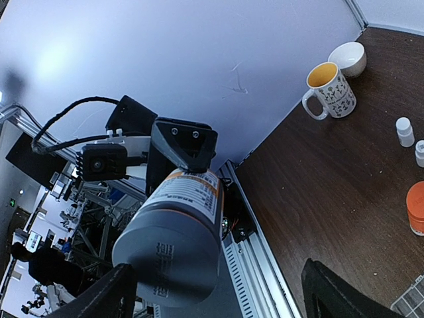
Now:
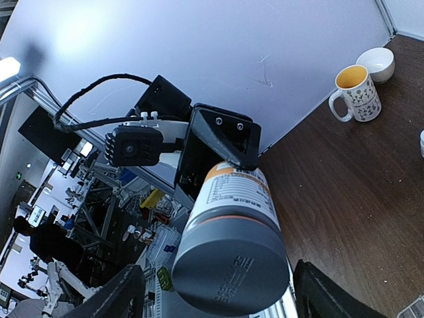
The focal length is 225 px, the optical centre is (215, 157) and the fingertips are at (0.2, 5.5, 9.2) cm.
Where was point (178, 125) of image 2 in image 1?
[143, 140]
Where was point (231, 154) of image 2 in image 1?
[181, 159]
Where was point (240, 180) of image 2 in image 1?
[183, 181]
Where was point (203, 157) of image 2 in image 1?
[166, 167]
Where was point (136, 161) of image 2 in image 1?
[104, 176]
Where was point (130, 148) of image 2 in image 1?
[97, 164]
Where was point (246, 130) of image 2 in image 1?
[201, 137]
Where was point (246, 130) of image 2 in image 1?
[202, 137]
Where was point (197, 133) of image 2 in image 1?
[155, 144]
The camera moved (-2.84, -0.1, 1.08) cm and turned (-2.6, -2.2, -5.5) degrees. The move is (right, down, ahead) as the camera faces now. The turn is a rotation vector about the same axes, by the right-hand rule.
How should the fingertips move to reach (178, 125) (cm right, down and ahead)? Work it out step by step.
Same point in image 1: (143, 140)
Lens distortion: too large to triangulate
Depth ≈ 23.1 cm
Right of the camera = (x - centre x) * depth / focal length = (178 - 215) * 23.1 / 225 = -3.8 cm
Down from the camera = (y - centre y) * depth / focal length = (125 - 157) * 23.1 / 225 = -3.3 cm
From the fingertips = (right, down, depth) - fingertips = (-3.8, -3.3, 23.1) - (0.2, 5.5, 9.2) = (-4.0, -8.8, 13.9) cm
Between the fingers? no
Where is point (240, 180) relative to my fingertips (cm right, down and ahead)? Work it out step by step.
Same point in image 1: (183, 181)
Lens distortion: small
Corrected for the turn = (183, 181) rotated by (2.6, 2.2, 5.5) degrees = (190, 168)
Shift in x = 190 - 240 = -50 px
Pixels from centre = 190 - 215 = -25 px
Depth = (focal length * move right - pixels from centre * move ahead) / shift = (225 * (-2.84) - (-25) * 1.08) / (-50) = (-639 - (-27)) / (-50) = -612 / (-50) = 12.2 cm
Right of the camera = (x - centre x) * depth / focal length = (240 - 215) * 12.2 / 225 = 1.4 cm
Down from the camera = (y - centre y) * depth / focal length = (180 - 157) * 12.2 / 225 = 1.2 cm
From the fingertips = (right, down, depth) - fingertips = (1.4, 1.2, 12.2) - (0.2, 5.5, 9.2) = (1.2, -4.3, 3.0) cm
Between the fingers? no
